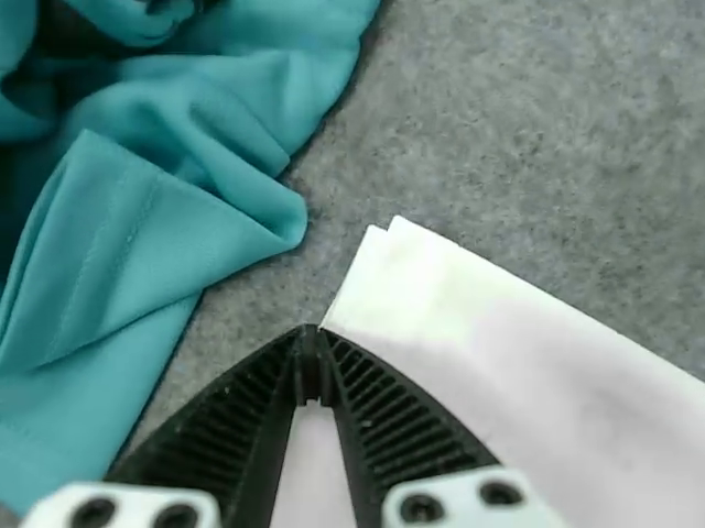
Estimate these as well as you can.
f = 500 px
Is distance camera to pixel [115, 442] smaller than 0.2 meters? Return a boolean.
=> true
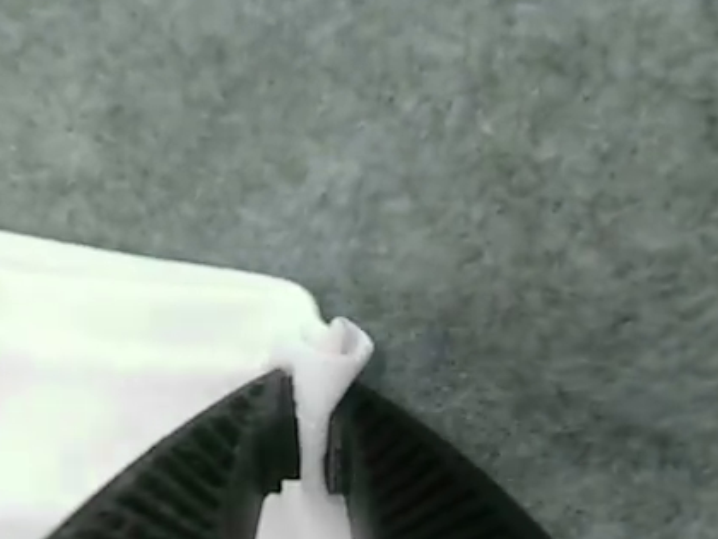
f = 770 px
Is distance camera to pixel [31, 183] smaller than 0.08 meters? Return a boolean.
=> false
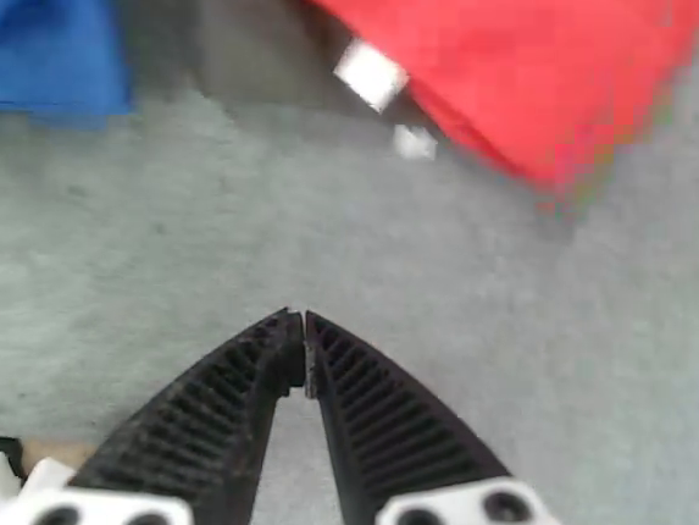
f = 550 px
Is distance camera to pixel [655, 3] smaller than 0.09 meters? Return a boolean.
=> false
